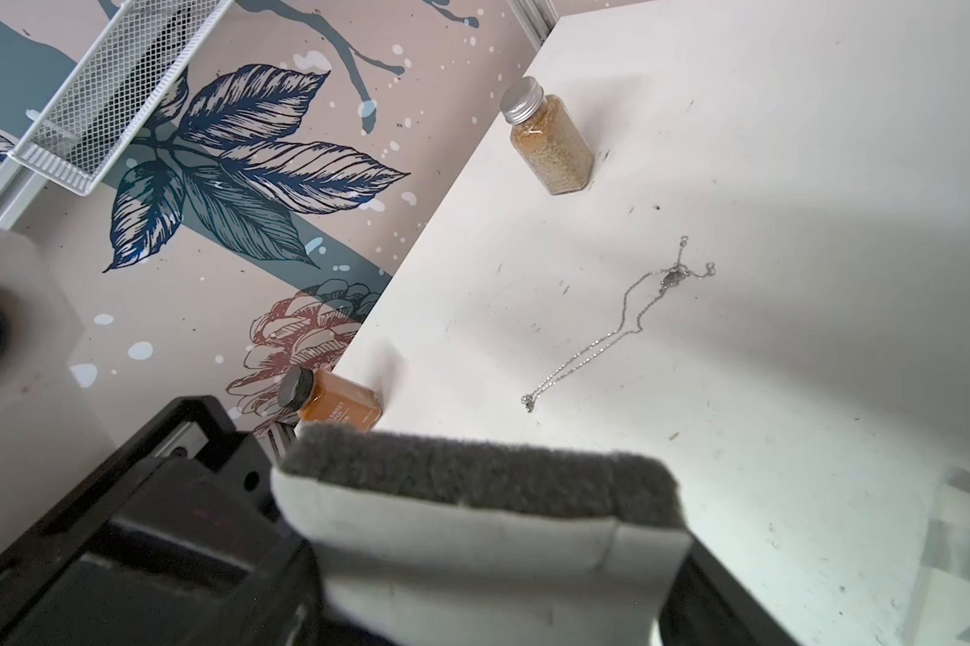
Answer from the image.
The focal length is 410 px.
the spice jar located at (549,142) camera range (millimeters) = 402
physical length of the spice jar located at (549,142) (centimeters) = 11.8
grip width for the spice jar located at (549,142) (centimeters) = 5.9
